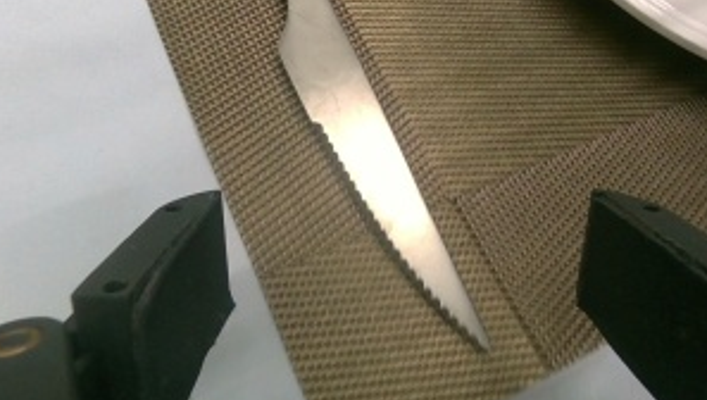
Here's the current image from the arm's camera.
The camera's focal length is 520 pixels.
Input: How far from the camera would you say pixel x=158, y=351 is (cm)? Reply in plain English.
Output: From the lens, pixel x=158, y=351 is about 7.0 cm away.
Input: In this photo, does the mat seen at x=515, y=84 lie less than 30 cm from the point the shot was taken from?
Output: yes
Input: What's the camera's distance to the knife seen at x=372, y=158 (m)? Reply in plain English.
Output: The knife seen at x=372, y=158 appears at a camera distance of 0.139 m.
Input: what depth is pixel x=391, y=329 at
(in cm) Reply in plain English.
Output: Pixel x=391, y=329 sits 12.6 cm from the camera.
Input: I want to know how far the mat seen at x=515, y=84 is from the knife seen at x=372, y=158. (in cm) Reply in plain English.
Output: The mat seen at x=515, y=84 and the knife seen at x=372, y=158 sit about 5.3 cm from each other.
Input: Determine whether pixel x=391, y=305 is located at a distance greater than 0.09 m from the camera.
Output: yes
